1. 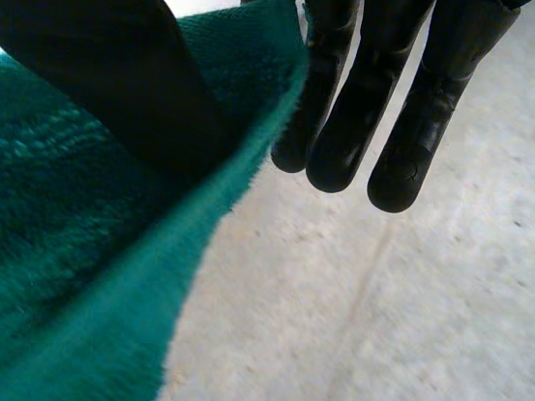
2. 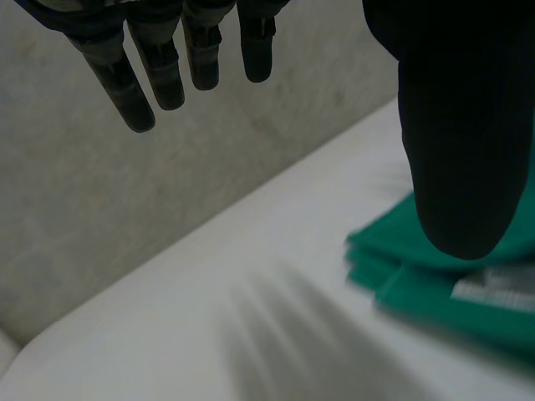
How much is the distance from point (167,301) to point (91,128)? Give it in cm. Roughly 34.0 cm.
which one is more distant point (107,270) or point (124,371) Point (107,270).
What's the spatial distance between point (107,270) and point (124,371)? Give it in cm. Roughly 32.8 cm.
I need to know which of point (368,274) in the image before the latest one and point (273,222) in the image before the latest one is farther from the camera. Point (273,222) in the image before the latest one.
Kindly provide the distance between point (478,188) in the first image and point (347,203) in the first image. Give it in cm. Roughly 27.0 cm.
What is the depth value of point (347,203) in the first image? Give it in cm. Roughly 84.9 cm.
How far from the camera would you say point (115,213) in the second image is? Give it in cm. Roughly 60.2 cm.
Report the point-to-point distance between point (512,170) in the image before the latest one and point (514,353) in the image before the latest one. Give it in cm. Roughly 37.6 cm.
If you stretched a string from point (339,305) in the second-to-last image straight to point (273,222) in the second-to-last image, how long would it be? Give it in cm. Roughly 24.4 cm.
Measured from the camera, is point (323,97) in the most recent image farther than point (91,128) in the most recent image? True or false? True.
